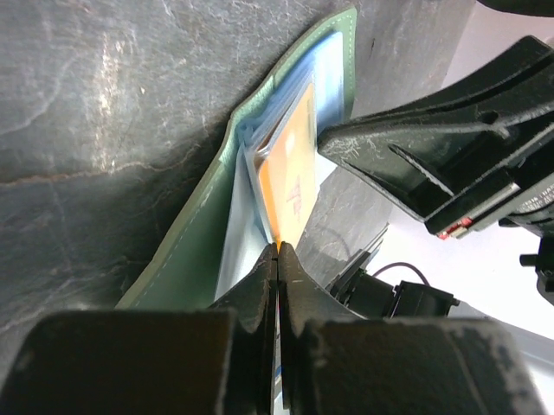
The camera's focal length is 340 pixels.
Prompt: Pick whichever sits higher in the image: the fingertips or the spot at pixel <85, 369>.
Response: The fingertips.

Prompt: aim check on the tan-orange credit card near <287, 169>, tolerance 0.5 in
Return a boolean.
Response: False

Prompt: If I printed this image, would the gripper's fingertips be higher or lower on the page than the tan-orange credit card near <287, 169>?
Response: Lower.

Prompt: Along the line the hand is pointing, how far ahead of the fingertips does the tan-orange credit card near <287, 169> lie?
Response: 1.1 in.

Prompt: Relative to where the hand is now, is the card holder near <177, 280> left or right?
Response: Left.

